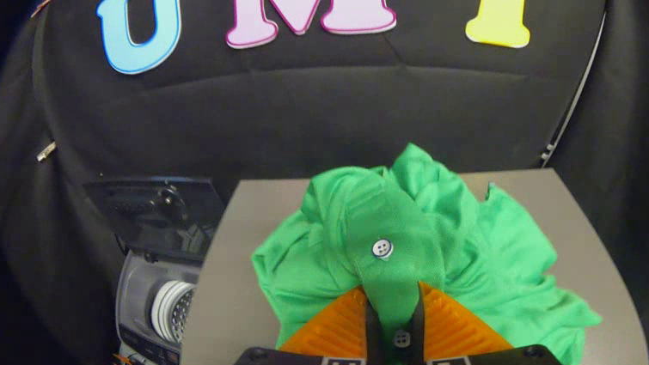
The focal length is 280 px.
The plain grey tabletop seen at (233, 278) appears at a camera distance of 22.3 centimetres.
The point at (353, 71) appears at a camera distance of 53.9 centimetres.
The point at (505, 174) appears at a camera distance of 25.3 centimetres.
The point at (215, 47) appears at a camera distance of 51.5 centimetres.
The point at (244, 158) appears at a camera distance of 71.6 centimetres.
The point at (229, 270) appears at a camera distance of 23.0 centimetres.
